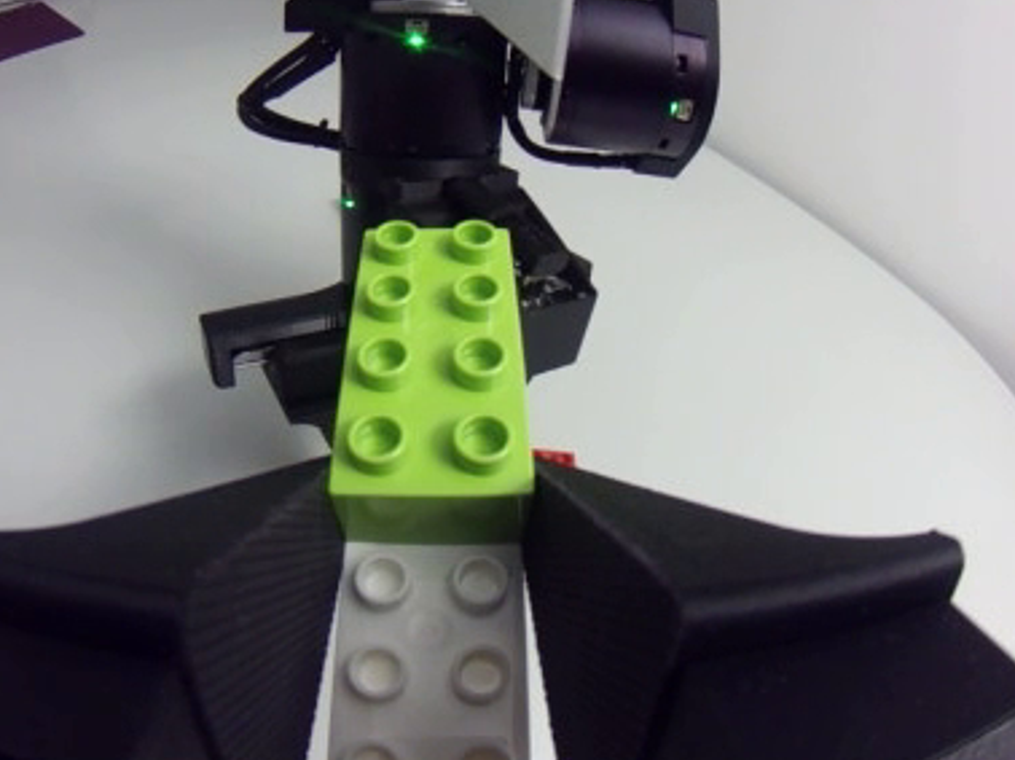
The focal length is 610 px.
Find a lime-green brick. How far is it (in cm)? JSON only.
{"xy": [430, 476], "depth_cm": 9.5}
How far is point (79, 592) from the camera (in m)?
0.04
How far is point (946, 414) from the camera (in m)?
0.42
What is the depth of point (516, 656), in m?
0.09
